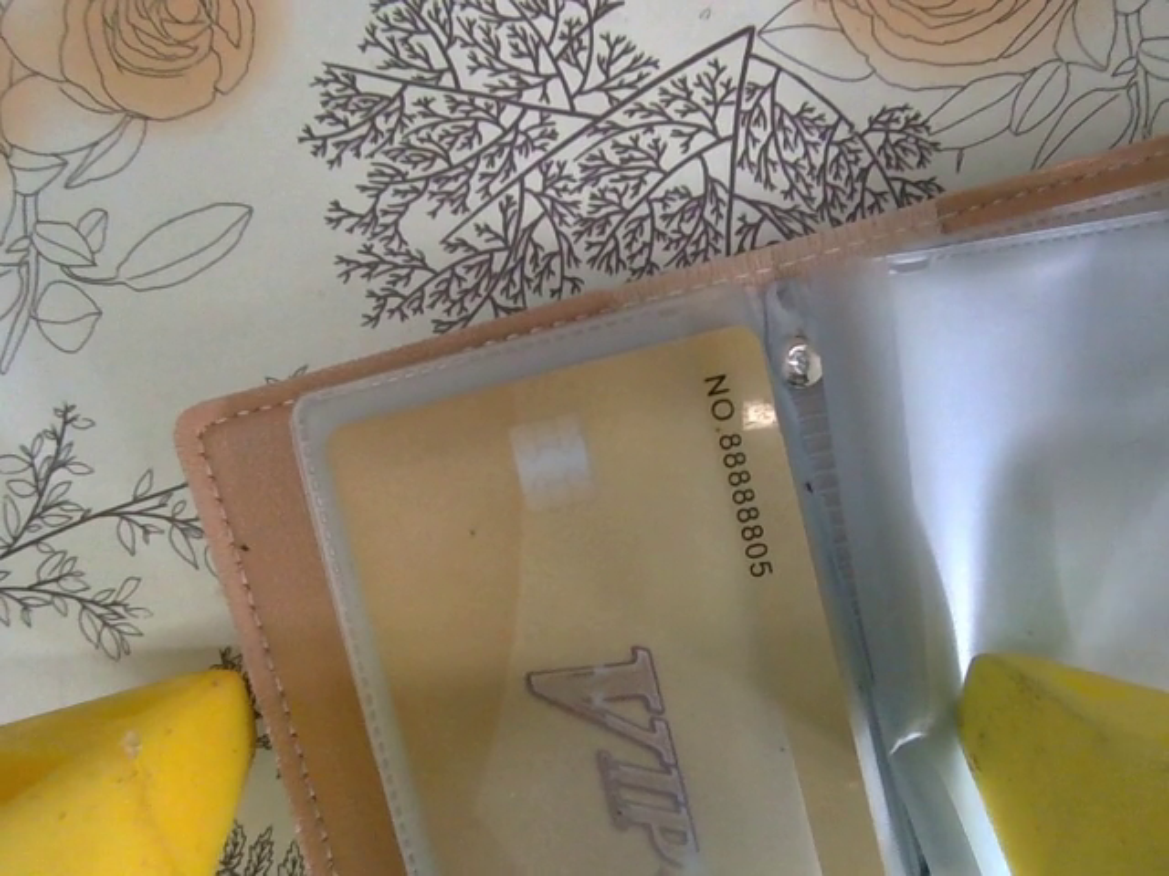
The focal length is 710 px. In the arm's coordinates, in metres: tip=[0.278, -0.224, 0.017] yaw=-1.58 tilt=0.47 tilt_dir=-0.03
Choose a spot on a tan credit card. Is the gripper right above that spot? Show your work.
Tan credit card: at (587, 579)
Where the gripper would land: (604, 699)
Error right in the image ≈ -0.002 m
Error up in the image ≈ 0.017 m
Image right, in the arm's axes = (cos(yaw), sin(yaw)) = (cos(-1.58), sin(-1.58)) = (-0.009, -1.000)
Image up, in the arm's axes = (-sin(yaw), cos(yaw)) = (1.000, -0.009)
Move = error right × image right + error up × image up = -0.002 × (-0.009, -1.000) + 0.017 × (1.000, -0.009) = (0.017, 0.002) m
Goal = tip + move = (0.278, -0.224) + (0.017, 0.002) = (0.295, -0.222) m
Distance to move = √(0.017² + 0.002²) = 0.017 m
Lined up (within 0.02 m)? 0.017 < 0.02, so yes
